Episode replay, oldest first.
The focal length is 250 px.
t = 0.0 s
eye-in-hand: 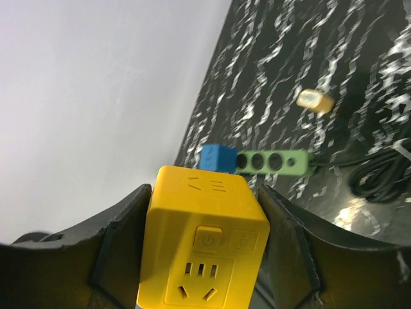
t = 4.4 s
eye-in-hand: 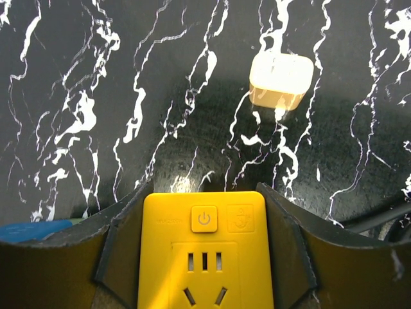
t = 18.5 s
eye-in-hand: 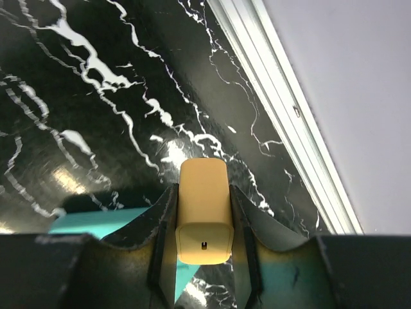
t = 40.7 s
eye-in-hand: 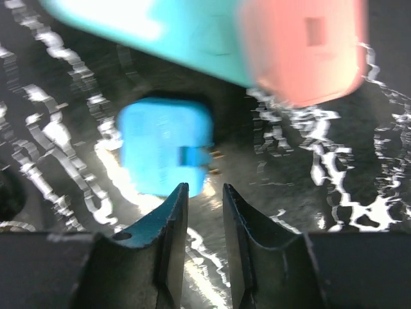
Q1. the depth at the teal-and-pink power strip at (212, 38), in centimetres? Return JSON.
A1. {"result_cm": 10.7}

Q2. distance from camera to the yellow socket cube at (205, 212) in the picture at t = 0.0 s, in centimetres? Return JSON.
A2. {"result_cm": 10.1}

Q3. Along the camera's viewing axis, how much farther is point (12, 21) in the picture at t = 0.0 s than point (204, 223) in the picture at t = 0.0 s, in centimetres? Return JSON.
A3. {"result_cm": 44.0}

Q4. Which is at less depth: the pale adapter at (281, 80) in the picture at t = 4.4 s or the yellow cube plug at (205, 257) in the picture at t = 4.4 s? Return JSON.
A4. {"result": "yellow cube plug"}

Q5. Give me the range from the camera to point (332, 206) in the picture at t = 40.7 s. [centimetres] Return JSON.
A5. {"result_cm": 18.1}

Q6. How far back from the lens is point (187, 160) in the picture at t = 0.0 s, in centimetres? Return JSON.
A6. {"result_cm": 78.4}

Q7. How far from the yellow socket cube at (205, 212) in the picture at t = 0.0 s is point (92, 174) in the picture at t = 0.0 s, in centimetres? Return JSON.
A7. {"result_cm": 76.7}

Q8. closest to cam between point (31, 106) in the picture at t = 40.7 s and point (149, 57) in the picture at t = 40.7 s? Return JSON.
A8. {"result": "point (149, 57) in the picture at t = 40.7 s"}

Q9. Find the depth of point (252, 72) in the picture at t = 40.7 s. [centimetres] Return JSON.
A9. {"result_cm": 10.9}

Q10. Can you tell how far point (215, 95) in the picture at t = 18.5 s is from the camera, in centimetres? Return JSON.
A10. {"result_cm": 21.8}

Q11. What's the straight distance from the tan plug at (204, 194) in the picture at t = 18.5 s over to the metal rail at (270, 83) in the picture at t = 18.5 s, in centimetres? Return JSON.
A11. {"result_cm": 14.6}

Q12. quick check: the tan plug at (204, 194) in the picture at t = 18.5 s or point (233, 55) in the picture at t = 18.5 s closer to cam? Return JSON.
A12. {"result": "tan plug at (204, 194) in the picture at t = 18.5 s"}

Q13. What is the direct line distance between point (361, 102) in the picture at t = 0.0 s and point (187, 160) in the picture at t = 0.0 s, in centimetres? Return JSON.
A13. {"result_cm": 49.7}

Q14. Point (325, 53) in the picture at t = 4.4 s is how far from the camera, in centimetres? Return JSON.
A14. {"result_cm": 21.3}

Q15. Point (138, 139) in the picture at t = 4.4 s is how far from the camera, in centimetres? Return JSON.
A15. {"result_cm": 23.2}

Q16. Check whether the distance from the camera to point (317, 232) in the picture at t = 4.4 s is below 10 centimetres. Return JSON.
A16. {"result": true}

